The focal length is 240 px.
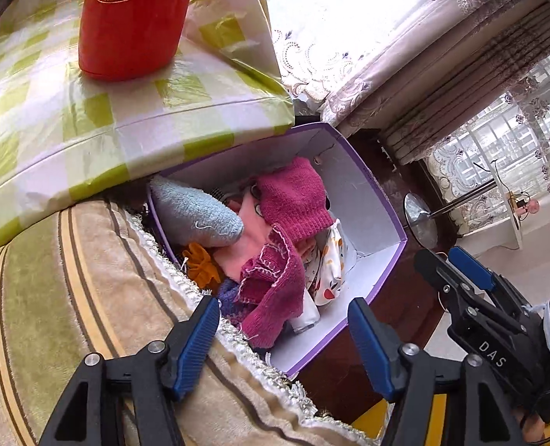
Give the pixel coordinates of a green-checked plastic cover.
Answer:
(92, 124)

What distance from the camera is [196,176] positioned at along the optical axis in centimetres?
26.9

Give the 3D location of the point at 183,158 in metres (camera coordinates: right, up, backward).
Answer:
(-0.087, 0.062, -0.211)

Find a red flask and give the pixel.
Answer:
(135,19)

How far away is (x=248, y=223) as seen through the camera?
0.27 metres

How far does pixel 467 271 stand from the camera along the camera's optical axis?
169 millimetres

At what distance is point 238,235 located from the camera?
0.754 feet

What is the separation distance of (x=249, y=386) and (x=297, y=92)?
130.4 cm

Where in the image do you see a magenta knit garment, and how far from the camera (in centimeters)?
(294, 205), 29.7 centimeters

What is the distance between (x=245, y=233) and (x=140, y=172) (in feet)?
0.43

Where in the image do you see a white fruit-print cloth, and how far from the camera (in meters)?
(331, 268), 0.280 meters

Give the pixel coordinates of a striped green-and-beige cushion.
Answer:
(73, 299)

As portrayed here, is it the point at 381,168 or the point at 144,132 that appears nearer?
the point at 144,132

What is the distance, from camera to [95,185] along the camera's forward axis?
0.16 metres

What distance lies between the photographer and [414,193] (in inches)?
62.53

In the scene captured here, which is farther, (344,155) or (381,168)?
(381,168)

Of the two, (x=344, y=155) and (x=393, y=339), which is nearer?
(x=393, y=339)

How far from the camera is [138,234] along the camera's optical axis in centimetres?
16.5

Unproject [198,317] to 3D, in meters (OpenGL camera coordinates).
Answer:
(-0.034, -0.041, -0.095)

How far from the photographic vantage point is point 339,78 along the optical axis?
3.461ft

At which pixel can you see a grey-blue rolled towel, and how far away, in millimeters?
(197, 213), 216 millimeters

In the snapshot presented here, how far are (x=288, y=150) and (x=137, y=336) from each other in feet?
1.20

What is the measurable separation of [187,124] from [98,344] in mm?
208
